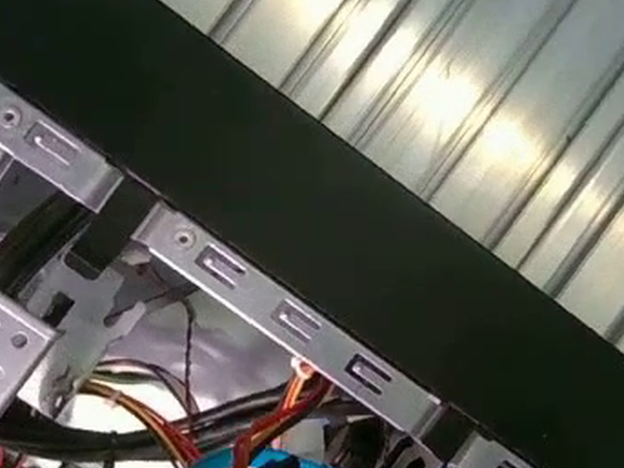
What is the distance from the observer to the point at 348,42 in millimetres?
347

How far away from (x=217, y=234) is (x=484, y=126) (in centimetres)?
21.3

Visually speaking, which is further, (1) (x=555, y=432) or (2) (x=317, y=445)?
(2) (x=317, y=445)

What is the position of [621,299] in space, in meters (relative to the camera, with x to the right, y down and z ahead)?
(0.157, 0.033, 0.350)

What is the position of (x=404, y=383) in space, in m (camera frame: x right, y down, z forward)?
(0.023, 0.037, 0.176)

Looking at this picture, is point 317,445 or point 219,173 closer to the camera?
point 219,173

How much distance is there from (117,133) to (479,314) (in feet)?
0.309

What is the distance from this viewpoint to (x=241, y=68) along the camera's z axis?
0.171 meters

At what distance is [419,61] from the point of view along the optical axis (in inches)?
13.69

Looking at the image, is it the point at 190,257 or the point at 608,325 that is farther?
the point at 608,325

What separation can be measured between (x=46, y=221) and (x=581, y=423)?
147 mm

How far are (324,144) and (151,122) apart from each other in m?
0.040

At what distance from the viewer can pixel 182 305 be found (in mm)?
338

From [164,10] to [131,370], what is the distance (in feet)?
0.634

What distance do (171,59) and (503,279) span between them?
0.305 ft

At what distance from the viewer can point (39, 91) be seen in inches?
6.72

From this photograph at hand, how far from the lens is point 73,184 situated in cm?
17.6

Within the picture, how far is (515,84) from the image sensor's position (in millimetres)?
348

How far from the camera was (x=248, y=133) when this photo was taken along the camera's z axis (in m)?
0.171

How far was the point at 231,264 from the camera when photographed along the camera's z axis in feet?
0.577

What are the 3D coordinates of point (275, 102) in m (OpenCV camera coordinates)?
(-0.008, -0.030, 0.171)
